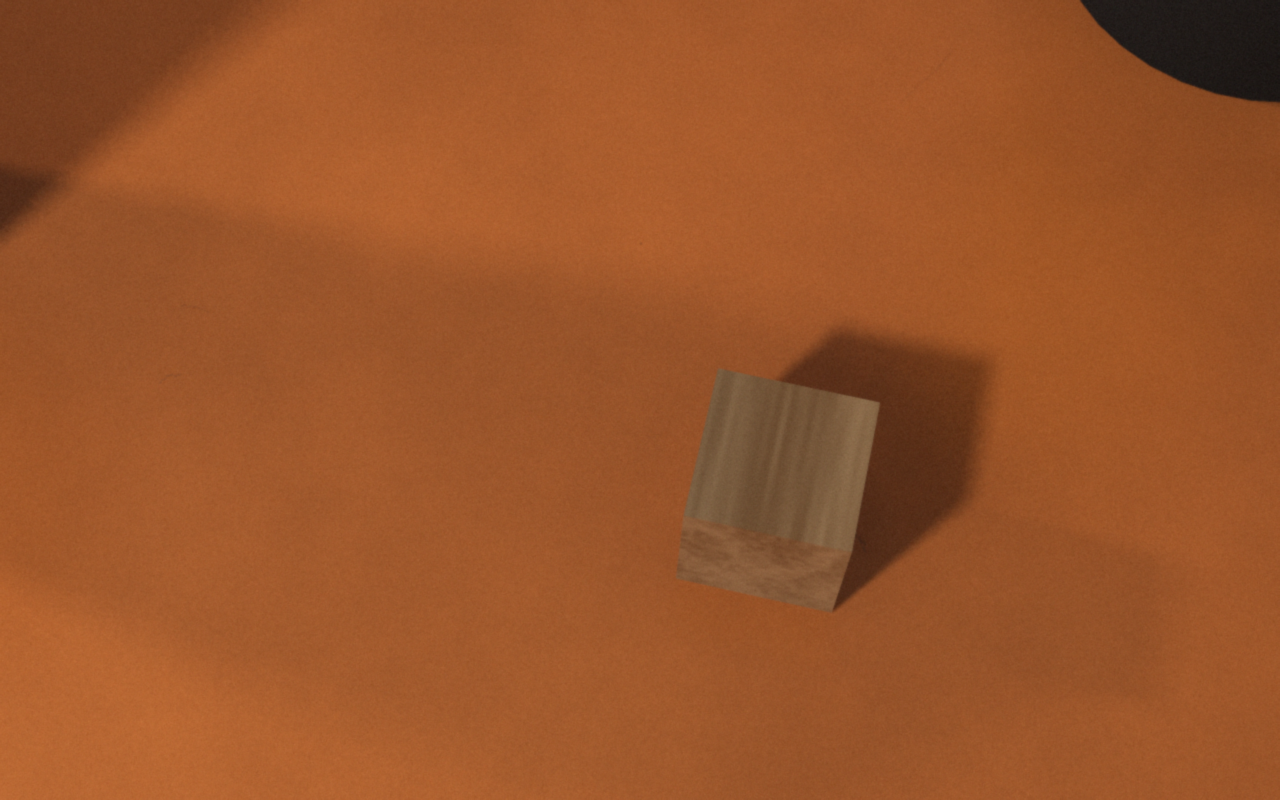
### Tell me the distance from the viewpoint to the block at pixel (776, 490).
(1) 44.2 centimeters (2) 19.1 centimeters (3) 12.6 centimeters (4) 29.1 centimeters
4

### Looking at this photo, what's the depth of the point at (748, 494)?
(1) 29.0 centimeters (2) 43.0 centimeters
1

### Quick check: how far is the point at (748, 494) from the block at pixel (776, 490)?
0.4 centimeters

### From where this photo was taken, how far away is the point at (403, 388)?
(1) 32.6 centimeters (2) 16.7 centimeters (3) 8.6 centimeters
1

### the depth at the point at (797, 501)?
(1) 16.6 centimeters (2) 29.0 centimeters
2

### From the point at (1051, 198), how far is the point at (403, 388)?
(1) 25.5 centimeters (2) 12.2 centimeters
2

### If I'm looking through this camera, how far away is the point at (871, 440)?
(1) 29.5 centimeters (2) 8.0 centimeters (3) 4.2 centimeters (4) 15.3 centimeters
1

